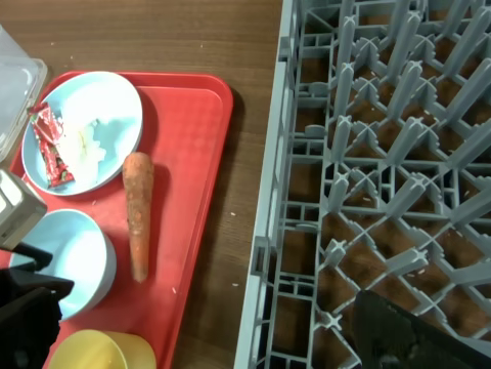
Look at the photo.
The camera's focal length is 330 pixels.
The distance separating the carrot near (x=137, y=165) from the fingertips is 29.7 cm.
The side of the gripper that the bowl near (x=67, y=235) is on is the left.
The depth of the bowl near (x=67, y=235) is 39.7 cm.
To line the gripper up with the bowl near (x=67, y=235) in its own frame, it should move 16.5 cm left and 15.0 cm down.
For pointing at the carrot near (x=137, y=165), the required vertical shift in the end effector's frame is down.
